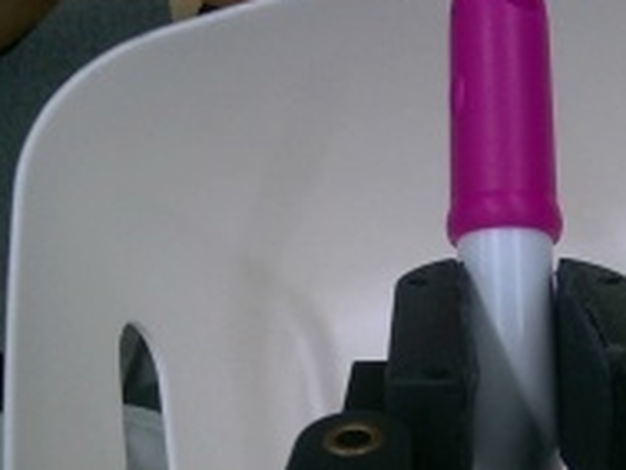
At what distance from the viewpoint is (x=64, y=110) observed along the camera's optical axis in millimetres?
173

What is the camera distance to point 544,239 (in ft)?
0.326

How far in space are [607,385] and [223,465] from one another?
0.162 metres

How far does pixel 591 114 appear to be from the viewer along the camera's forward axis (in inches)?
8.78

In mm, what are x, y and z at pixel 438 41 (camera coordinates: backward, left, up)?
(-187, -33, 50)

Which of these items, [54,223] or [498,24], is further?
[54,223]

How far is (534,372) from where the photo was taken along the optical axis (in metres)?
0.090

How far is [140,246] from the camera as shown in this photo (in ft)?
0.653

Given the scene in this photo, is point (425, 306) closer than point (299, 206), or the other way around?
point (425, 306)

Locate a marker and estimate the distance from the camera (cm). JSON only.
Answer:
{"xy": [505, 183], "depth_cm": 9.9}

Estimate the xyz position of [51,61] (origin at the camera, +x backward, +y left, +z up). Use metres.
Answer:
(-1.342, 0.434, 0.295)

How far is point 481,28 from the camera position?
0.113 meters

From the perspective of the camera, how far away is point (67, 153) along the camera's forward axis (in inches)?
6.92

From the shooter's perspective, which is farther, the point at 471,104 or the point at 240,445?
the point at 240,445

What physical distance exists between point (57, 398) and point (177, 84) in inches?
3.05

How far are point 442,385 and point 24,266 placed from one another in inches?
4.28

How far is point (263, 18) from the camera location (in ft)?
0.577

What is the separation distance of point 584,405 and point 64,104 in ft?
0.445
